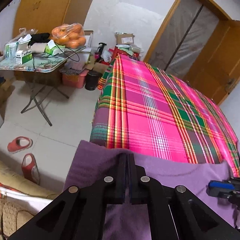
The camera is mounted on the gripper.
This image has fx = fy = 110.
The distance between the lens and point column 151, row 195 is 0.058 m.
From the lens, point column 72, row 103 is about 1.130 m away.
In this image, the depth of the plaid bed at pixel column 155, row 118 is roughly 0.210 m.
